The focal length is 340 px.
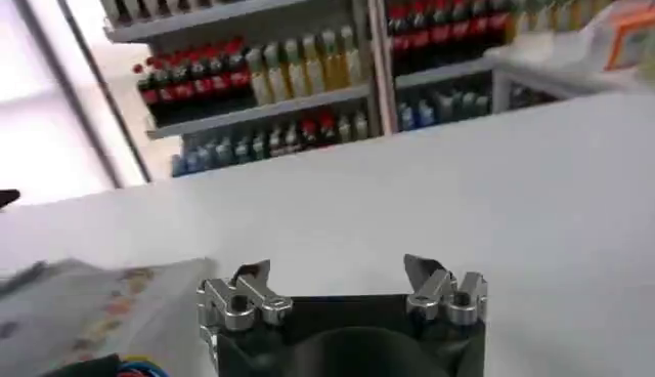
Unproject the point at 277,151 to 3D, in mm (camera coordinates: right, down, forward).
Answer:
(-219, -177, 1381)

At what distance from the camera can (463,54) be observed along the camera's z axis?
126.7 cm

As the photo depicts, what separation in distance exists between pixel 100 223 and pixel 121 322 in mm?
264

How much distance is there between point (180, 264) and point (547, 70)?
88.7 centimetres

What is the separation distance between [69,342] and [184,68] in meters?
1.170

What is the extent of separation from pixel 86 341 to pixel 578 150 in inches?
23.23

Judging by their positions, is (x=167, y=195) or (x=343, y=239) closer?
(x=343, y=239)

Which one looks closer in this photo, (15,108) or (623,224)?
(623,224)

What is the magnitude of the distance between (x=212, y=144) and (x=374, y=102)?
2.273 ft

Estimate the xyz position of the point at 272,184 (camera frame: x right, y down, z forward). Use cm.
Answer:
(-9.0, -1.5, 52.0)

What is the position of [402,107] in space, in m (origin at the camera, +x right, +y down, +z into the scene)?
(0.304, -0.374, 1.446)

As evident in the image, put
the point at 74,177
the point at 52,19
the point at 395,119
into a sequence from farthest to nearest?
1. the point at 74,177
2. the point at 52,19
3. the point at 395,119

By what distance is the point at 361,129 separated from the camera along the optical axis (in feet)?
4.468

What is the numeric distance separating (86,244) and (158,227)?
0.103 m

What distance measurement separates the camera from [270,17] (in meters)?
1.463

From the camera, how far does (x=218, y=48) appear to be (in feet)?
4.183

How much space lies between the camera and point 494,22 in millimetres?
1210

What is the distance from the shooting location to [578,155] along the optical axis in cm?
42.4

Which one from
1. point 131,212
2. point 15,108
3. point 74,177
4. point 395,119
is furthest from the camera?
point 74,177

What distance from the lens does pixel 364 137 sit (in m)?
1.372

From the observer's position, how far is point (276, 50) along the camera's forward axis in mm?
1253

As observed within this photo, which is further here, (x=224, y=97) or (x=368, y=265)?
(x=224, y=97)

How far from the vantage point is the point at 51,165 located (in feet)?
6.749
